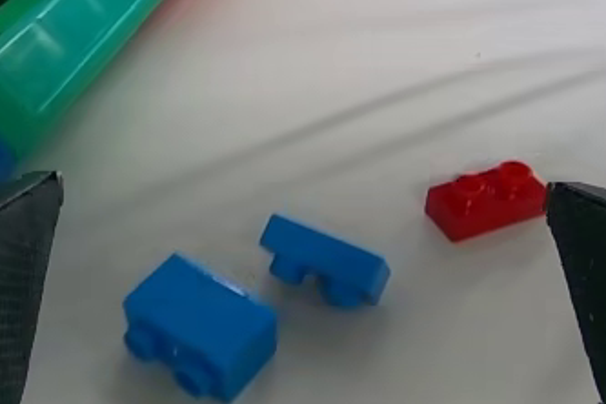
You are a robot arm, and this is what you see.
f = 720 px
Operator: To push the blue block at (191,321) off the farther of the photo's left and right edges, which side of it do I poke, left or right?
Robot: Left.
Operator: Ranking the objects by how close they appear to the image's bottom edge, closest first, does the small red plastic brick at (470,206) rank above the blue block at (191,321)?
Robot: No.
Operator: Wedging a spacer between the small red plastic brick at (470,206) and the blue block at (191,321), should it be placed just left or right of the small red plastic brick at (470,206) in the image?
Robot: Left.
